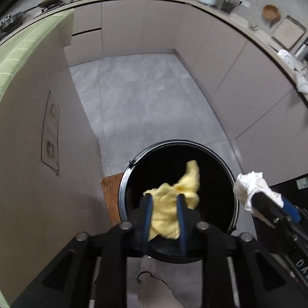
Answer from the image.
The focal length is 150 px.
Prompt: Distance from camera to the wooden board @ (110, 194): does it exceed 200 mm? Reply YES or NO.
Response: YES

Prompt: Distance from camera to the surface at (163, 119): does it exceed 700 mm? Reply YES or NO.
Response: YES

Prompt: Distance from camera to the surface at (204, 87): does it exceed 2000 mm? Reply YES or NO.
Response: NO

